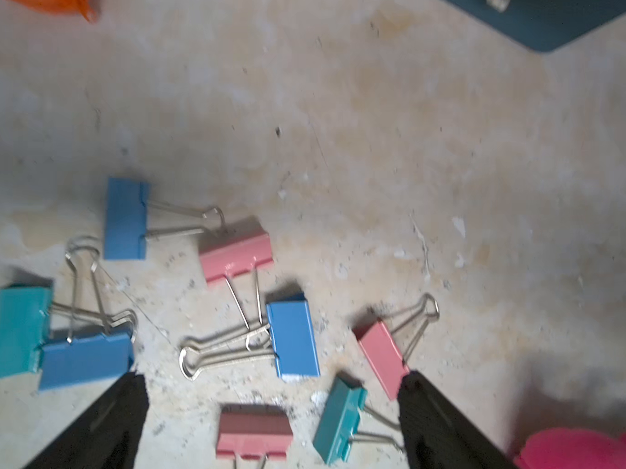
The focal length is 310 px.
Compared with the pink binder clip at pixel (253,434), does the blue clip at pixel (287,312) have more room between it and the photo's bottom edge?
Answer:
yes
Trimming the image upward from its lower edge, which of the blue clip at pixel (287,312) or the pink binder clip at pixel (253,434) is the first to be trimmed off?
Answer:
the pink binder clip
